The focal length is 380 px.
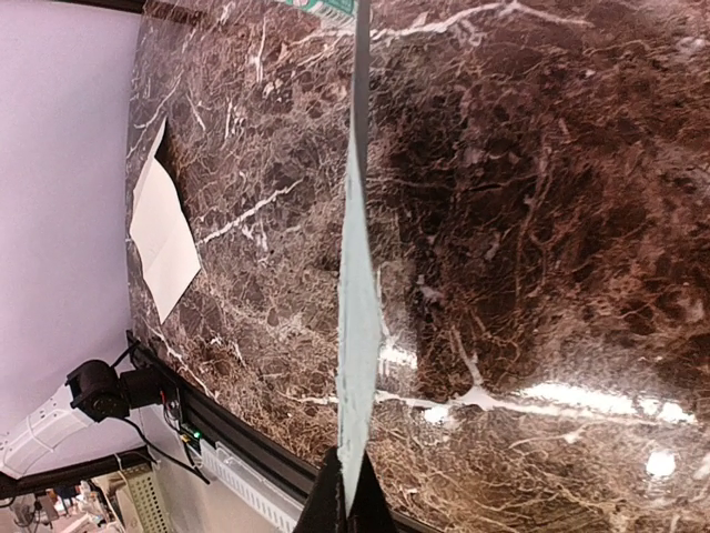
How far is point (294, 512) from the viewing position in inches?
12.99

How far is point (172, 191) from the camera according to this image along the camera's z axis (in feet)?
1.451

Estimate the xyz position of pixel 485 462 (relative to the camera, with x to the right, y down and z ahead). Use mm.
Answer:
(83, 115, 194)

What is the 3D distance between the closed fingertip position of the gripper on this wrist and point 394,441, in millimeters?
164

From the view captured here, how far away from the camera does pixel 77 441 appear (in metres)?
0.616

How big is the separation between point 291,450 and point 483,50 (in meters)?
0.347

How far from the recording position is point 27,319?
0.545 m

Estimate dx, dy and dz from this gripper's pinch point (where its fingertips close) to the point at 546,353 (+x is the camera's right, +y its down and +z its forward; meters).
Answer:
(0.100, -0.009, 0.075)

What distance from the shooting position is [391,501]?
9.66 inches

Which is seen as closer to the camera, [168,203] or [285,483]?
[285,483]

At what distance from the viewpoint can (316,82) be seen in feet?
0.864

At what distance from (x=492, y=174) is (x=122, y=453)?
892 millimetres

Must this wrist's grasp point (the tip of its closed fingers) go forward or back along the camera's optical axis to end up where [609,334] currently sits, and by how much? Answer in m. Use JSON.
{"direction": "forward", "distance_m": 0.053}

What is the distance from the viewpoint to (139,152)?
570 millimetres

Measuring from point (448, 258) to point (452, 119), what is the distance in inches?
3.05

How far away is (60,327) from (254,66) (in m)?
0.626

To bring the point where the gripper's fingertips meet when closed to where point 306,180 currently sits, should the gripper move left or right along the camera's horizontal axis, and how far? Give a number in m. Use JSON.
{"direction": "left", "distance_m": 0.029}

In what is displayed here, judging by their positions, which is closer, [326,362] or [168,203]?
[326,362]

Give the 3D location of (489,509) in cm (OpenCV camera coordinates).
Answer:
(9.0, 14.9, 19.1)

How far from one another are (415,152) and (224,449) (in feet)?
1.329

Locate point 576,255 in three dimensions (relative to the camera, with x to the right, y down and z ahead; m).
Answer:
(0.109, -0.005, 0.156)

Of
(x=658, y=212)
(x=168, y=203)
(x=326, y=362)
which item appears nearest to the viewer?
(x=658, y=212)

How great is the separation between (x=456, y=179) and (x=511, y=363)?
103mm

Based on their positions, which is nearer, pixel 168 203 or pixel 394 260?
pixel 394 260

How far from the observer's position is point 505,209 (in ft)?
0.589

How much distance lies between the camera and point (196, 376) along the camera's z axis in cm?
45.4

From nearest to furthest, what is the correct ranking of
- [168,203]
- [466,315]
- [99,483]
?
[466,315] < [168,203] < [99,483]
